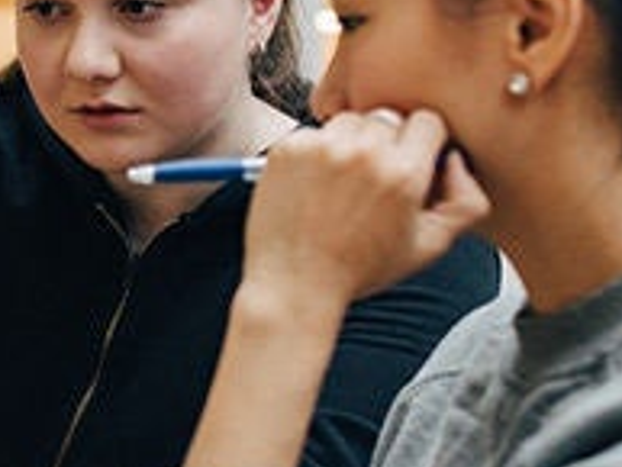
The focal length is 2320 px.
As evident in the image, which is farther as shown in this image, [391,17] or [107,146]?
[107,146]

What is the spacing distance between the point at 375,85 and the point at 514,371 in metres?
0.16

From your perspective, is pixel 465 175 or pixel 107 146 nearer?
pixel 465 175

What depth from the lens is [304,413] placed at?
1.09m

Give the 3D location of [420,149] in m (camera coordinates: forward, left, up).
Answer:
(1.09, -0.05, 0.04)

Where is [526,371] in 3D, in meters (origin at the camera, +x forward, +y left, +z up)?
(1.15, -0.11, -0.07)

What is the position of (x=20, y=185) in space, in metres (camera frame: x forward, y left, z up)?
(1.85, 0.23, 0.04)

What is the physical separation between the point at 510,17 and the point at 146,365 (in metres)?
0.70

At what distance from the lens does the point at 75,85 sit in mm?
1621

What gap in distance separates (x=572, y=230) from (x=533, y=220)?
2cm

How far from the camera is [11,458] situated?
178 centimetres

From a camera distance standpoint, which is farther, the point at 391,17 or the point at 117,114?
the point at 117,114

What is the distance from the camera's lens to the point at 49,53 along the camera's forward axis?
1.63m

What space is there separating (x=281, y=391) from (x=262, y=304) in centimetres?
4

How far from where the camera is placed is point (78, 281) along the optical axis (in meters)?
1.80

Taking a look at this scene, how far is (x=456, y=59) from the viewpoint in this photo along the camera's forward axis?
1.10 m

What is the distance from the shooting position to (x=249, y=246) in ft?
3.68

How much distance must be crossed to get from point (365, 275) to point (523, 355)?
10cm

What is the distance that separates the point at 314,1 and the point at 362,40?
17.2 feet

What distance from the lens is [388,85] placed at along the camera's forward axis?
44.1 inches

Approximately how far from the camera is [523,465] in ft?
3.43
